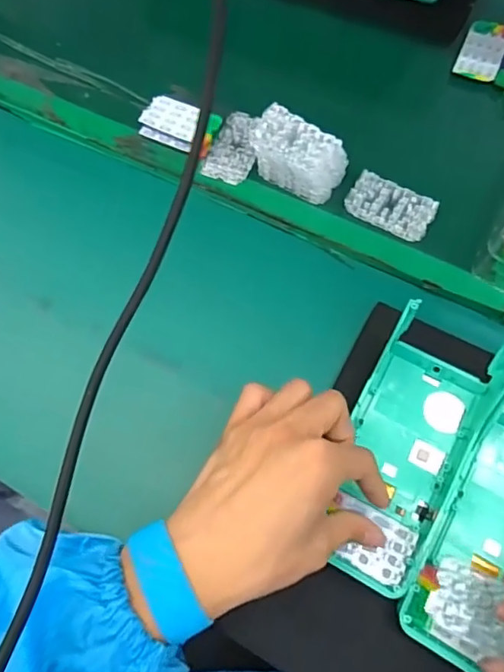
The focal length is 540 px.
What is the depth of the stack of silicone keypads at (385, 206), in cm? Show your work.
Endpoints: (349, 189), (430, 225)
Physical size ≈ 7.0 cm
Apparent size = √((430 - 349)² + (225 - 189)²) = 89 px
Depth = focal length × physical size / apparent size = 540 × 7.0 / 89 = 42.5 cm
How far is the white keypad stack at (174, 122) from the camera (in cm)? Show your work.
Endpoints: (141, 112), (213, 138)
Physical size ≈ 6.6 cm
Apparent size = √((213 - 141)² + (138 - 112)²) = 77 px
Depth = focal length × physical size / apparent size = 540 × 6.6 / 77 = 46.3 cm
